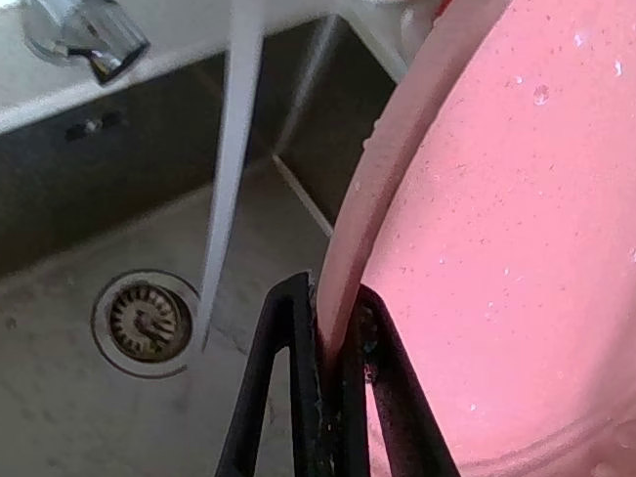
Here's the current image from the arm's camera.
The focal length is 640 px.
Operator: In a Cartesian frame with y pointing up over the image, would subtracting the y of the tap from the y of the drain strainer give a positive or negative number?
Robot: negative
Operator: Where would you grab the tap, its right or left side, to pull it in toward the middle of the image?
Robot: right
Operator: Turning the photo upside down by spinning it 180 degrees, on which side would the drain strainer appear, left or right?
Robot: right
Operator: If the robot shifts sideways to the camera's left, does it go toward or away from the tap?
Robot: toward
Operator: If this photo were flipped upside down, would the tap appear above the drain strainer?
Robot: no
